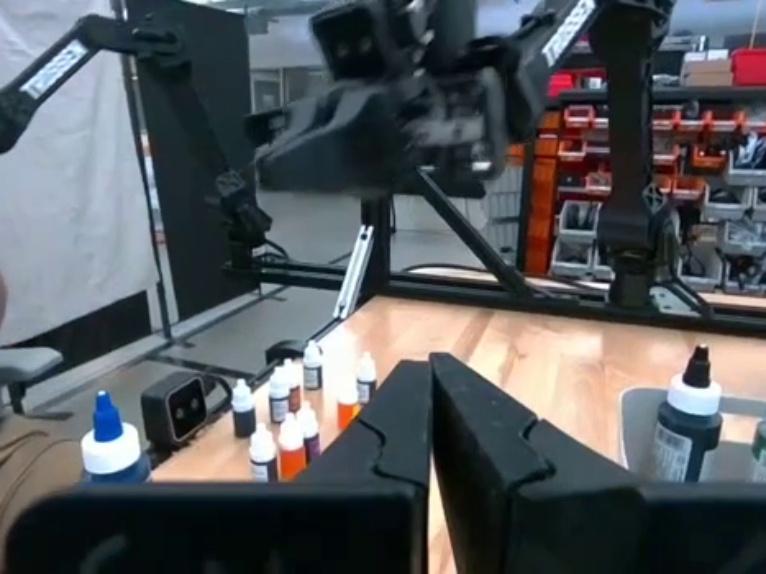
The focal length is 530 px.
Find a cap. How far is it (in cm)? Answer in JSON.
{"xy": [105, 412], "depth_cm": 27.6}
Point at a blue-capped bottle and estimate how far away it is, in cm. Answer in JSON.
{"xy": [117, 464], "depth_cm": 27.5}
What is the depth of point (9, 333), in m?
1.992
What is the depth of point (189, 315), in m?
2.893
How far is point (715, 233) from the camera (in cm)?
200.8
